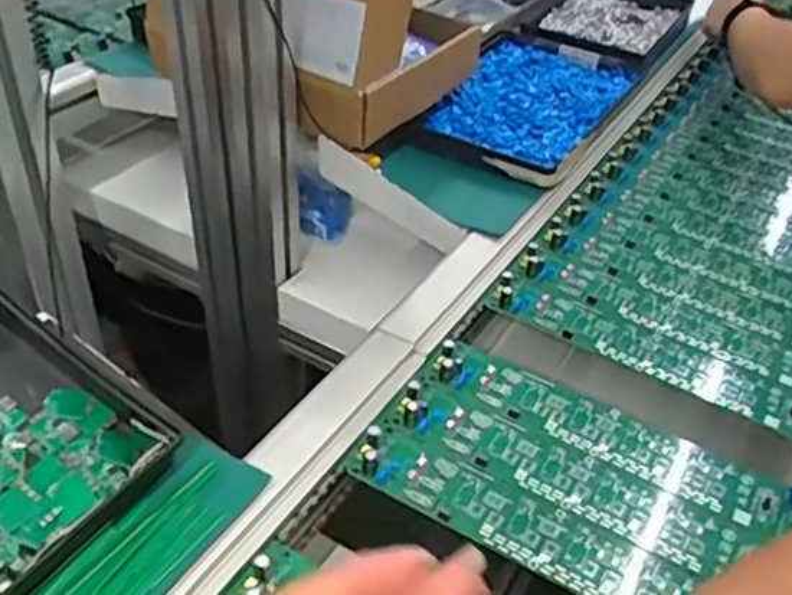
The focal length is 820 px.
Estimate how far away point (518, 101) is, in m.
0.89
